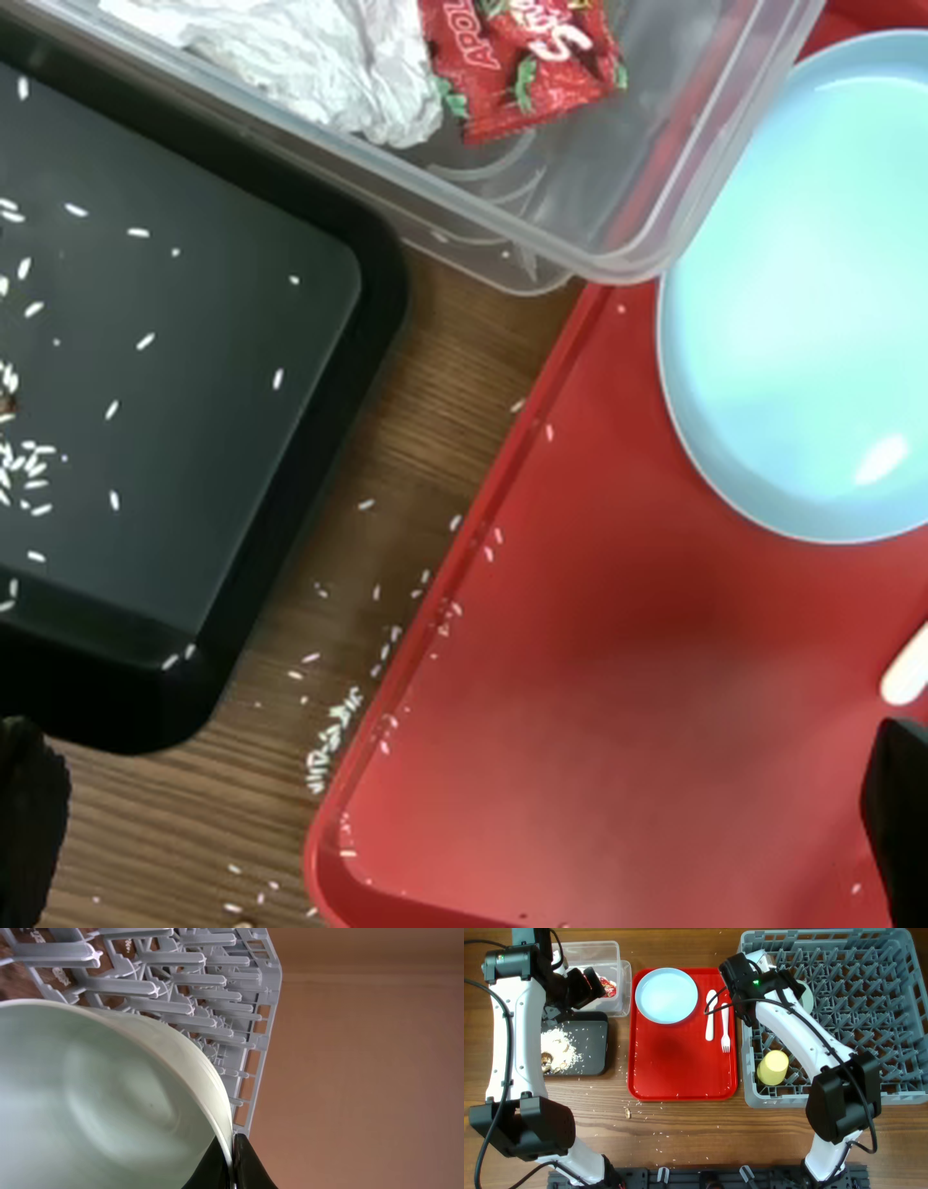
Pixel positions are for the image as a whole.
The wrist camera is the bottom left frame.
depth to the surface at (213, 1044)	44.9 centimetres
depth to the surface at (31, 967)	17.3 centimetres
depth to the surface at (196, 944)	31.0 centimetres
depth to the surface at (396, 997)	54.2 centimetres
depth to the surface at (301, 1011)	63.1 centimetres
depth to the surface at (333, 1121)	56.4 centimetres
